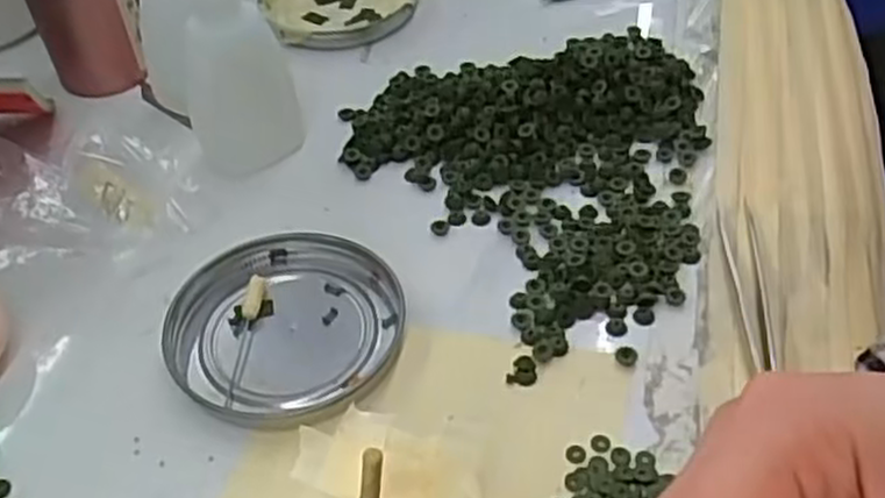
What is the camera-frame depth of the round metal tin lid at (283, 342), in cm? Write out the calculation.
Opposite edges: (161, 330), (405, 330)
Physical size parallel to the image plane ≈ 8.4 cm
Size in pixels = 405 − 161 = 244 px
Focal length ≈ 880 px
Depth = focal length × physical size / size in pixels = 880 × 8.4 / 244 = 30.3 cm
